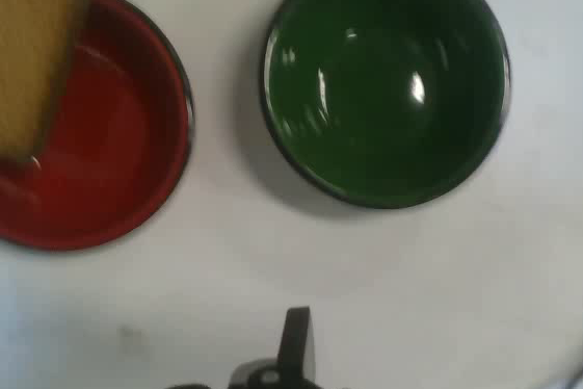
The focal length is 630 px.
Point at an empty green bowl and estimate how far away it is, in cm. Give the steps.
Position in the image: (383, 83)
Edges: (259, 86), (510, 86)
Apparent span = 510 - 259 = 251 px
Actual span: about 15.7 cm
Distance from the camera = focal length * actual span / apparent span = 630 * 15.7 / 251 = 39.4 cm
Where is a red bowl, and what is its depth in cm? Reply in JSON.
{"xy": [105, 160], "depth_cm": 40.5}
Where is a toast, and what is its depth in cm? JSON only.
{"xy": [32, 61], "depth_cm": 33.5}
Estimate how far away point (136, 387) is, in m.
0.430
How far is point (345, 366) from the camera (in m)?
0.453
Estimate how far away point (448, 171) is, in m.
0.407
